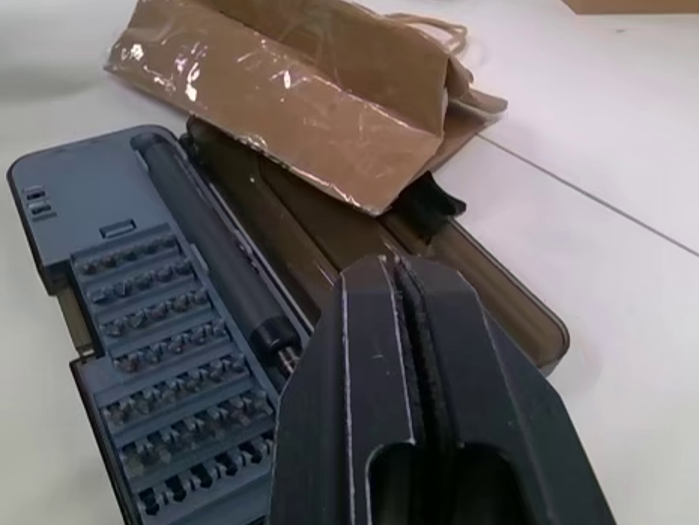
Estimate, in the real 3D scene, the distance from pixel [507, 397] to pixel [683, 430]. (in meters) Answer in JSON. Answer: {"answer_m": 0.180}
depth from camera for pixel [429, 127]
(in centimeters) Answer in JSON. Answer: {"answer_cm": 25.7}
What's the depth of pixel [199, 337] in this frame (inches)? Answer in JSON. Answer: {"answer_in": 7.7}
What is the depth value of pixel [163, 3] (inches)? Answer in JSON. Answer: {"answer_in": 12.0}
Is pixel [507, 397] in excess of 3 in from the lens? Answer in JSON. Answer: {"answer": false}
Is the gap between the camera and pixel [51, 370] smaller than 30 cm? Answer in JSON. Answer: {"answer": true}
